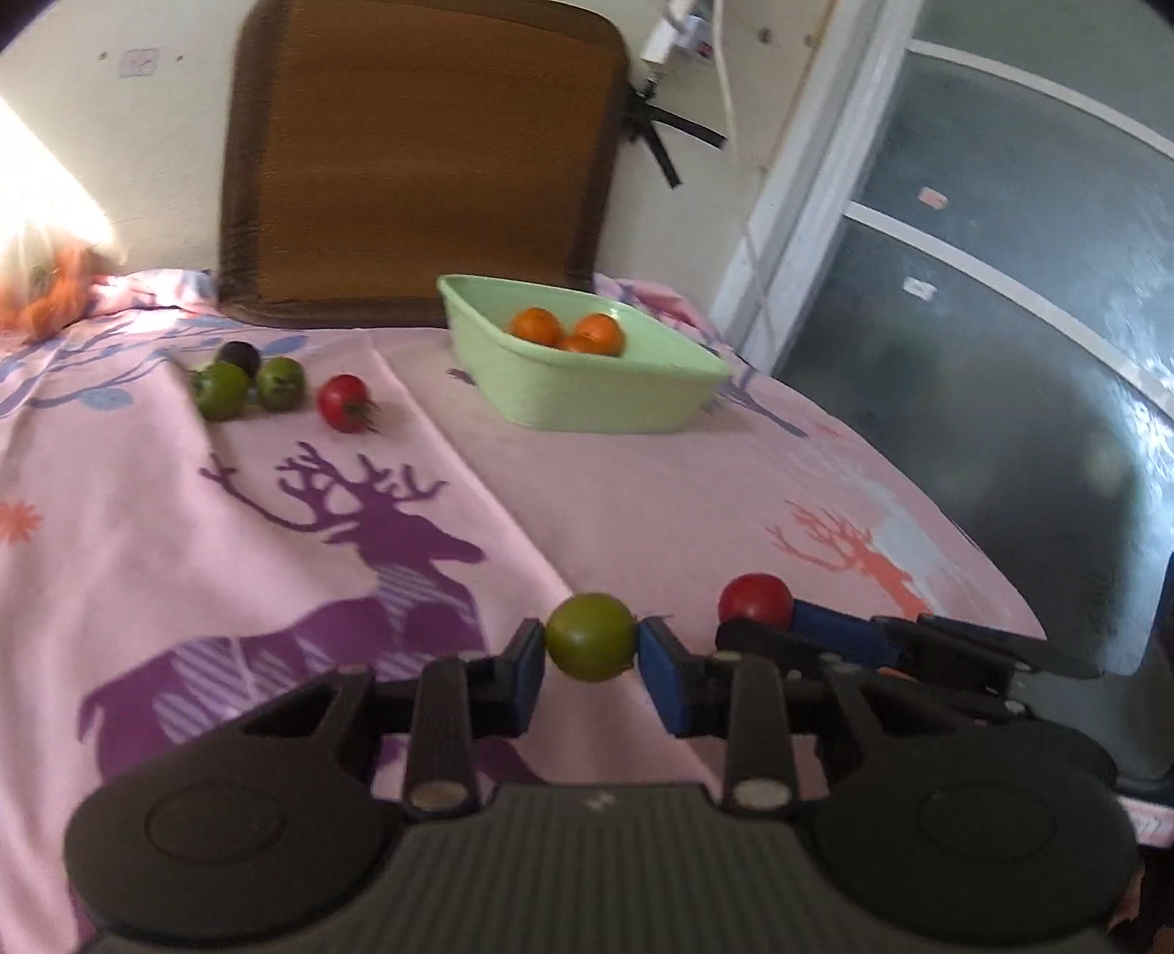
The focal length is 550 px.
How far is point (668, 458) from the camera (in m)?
0.338
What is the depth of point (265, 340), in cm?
31.3
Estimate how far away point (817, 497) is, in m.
0.369
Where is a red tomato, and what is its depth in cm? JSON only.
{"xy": [760, 597], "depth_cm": 18.3}
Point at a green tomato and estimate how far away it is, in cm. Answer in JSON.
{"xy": [593, 627], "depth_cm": 14.2}
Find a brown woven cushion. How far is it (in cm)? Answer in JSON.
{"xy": [405, 144], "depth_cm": 37.9}
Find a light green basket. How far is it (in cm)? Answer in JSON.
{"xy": [650, 389], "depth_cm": 31.9}
